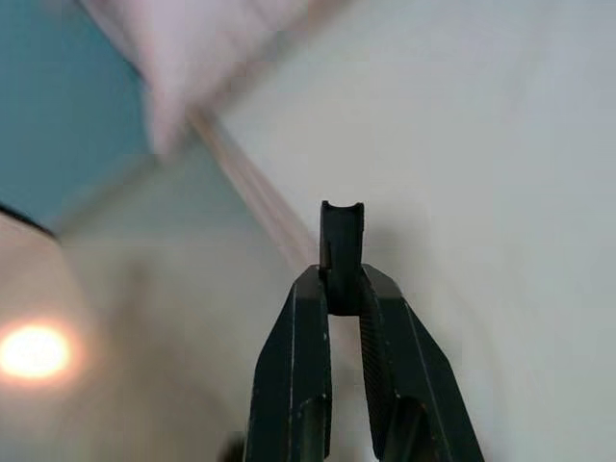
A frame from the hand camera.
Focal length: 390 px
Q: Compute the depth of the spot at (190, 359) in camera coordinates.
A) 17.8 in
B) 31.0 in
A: B)
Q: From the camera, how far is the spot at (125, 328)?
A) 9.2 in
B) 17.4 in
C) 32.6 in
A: C)
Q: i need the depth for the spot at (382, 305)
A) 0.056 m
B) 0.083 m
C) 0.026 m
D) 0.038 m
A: B)
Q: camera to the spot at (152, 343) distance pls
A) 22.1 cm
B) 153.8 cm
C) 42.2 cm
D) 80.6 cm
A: D)
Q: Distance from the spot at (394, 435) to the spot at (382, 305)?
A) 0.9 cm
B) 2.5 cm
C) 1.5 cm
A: B)
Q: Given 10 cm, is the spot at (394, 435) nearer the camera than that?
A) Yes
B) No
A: A)
